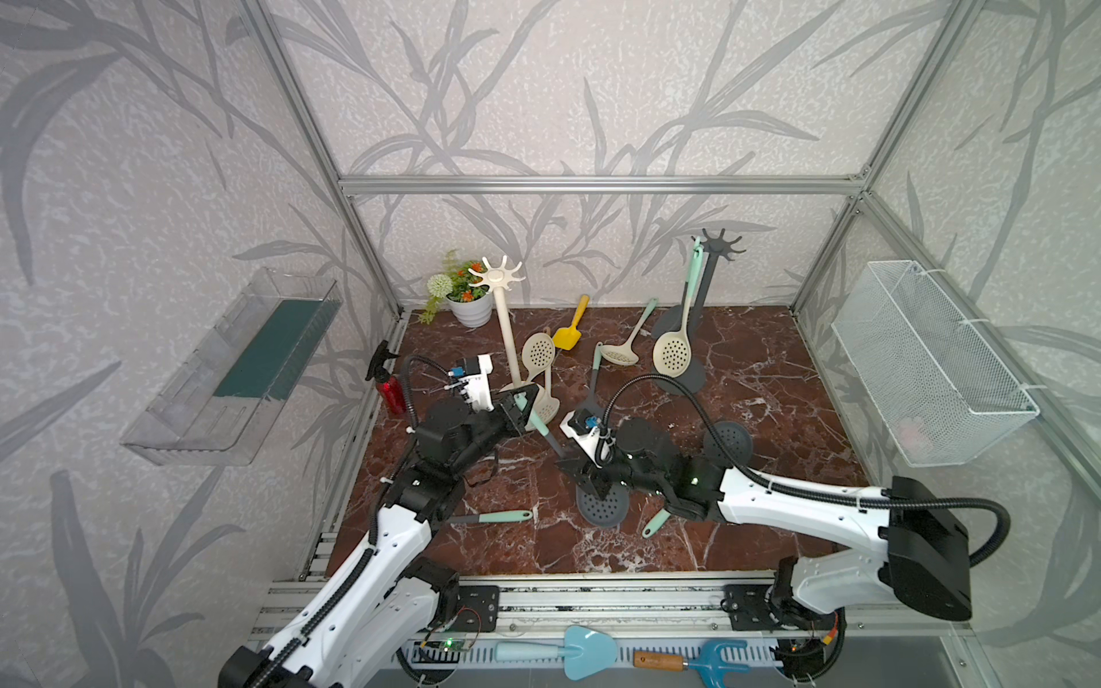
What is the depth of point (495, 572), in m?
0.791
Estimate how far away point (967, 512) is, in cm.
73.7
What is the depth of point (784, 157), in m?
0.938
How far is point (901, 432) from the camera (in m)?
0.748
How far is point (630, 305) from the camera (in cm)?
126.3
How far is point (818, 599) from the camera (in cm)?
60.2
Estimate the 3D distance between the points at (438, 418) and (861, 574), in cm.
56.7
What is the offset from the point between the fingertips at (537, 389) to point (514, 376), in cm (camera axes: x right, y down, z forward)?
-6.8, -0.7, 18.1
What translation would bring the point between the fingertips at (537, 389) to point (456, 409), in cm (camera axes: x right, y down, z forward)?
-9.2, 1.0, -17.1
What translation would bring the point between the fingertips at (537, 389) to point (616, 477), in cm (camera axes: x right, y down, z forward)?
13.0, 12.5, -9.7
